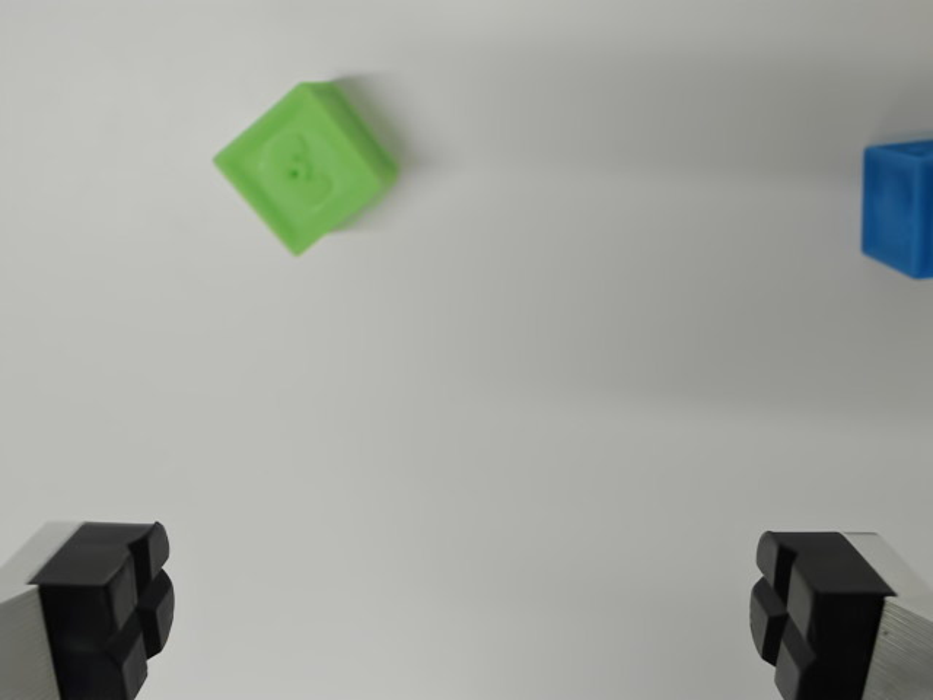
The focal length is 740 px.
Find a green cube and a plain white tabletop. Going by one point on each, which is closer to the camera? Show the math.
Green cube: at (308, 168), depth ~ 33.1 cm
Plain white tabletop: at (483, 425), depth ~ 42.4 cm
Comparison: 33.1 < 42.4
Closer: green cube
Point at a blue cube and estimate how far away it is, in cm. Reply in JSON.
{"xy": [901, 206], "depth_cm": 33.9}
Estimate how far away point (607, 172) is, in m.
0.374
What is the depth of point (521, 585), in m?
0.459
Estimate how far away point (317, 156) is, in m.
0.329
